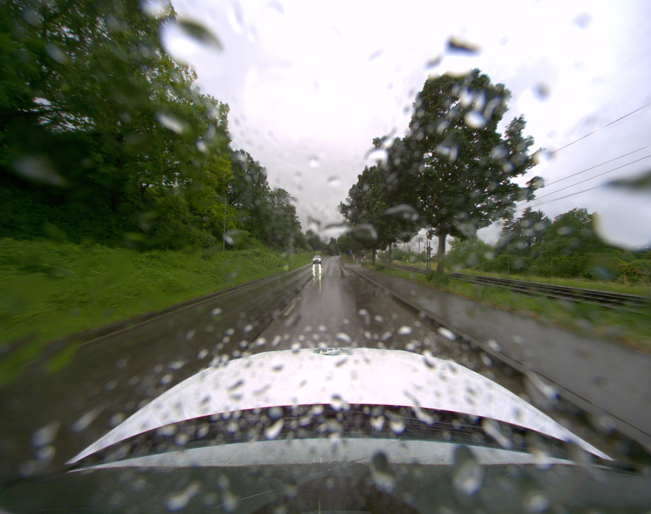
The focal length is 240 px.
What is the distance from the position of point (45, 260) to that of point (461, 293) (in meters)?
12.0

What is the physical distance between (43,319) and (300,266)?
105 ft

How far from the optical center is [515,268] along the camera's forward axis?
51.1 metres

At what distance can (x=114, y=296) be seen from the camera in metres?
6.77

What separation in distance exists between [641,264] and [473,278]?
17.1 m

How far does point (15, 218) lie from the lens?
9.64 metres

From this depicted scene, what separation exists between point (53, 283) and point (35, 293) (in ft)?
1.87

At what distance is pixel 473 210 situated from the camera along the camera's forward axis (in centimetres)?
1058

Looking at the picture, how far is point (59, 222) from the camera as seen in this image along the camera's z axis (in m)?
11.2

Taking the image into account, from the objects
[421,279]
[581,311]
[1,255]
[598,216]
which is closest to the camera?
[581,311]

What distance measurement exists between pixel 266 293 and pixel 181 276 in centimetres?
388

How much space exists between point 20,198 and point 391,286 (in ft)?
54.3

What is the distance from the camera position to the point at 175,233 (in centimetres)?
1938

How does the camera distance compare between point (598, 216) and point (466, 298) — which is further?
point (598, 216)

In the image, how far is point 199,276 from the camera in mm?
11798

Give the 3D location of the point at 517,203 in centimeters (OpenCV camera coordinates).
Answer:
(832, -228, 1084)

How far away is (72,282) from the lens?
6.28 meters

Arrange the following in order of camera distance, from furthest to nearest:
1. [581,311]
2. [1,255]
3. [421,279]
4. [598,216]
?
[598,216] → [421,279] → [1,255] → [581,311]

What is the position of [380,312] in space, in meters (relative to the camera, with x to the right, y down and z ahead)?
(1.42, 1.56, 6.79)

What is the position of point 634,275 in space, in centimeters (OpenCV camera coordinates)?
(3059, 203, 2450)

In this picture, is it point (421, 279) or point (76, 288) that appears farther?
point (421, 279)

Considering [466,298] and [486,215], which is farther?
[486,215]

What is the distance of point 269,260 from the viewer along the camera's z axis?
26.1 m
